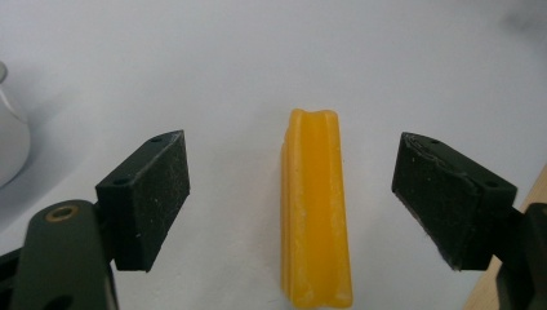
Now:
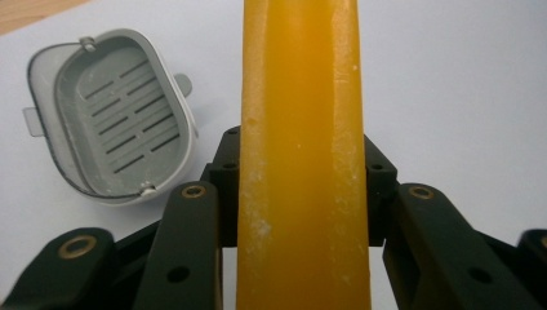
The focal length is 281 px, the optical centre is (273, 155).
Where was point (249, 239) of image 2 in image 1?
moved
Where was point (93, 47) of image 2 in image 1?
out of view
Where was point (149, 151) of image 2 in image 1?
out of view
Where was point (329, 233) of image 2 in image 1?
moved
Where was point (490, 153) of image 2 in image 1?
[358, 80]
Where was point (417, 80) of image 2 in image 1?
[276, 29]
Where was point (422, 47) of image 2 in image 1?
out of view
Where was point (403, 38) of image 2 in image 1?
out of view
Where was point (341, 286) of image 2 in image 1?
moved
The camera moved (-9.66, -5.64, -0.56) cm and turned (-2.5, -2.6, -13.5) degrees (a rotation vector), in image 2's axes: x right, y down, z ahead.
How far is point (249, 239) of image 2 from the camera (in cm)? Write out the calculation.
Same point in image 1: it moved, so can't triangulate
Depth by eye ≈ 7.1 cm
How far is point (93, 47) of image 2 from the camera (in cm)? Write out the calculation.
Same point in image 1: out of view, so can't triangulate
Depth by eye ≈ 20.5 cm
